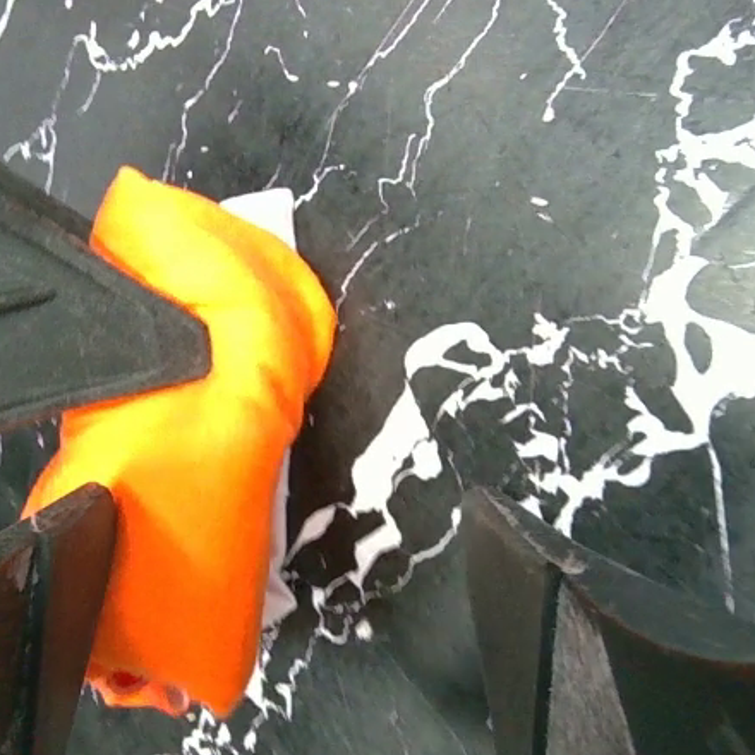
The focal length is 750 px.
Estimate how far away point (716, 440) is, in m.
0.14
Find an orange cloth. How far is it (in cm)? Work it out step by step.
Position in the image: (181, 448)
Endpoints: (111, 702), (230, 214)
Apparent size = √((230 - 111)² + (702 - 214)²) = 502 px
Real size ≈ 10.4 cm
Distance = focal length · real size / apparent size = 750 · 10.4 / 502 = 15.5 cm
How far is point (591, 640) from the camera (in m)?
0.08
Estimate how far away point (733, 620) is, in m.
0.08
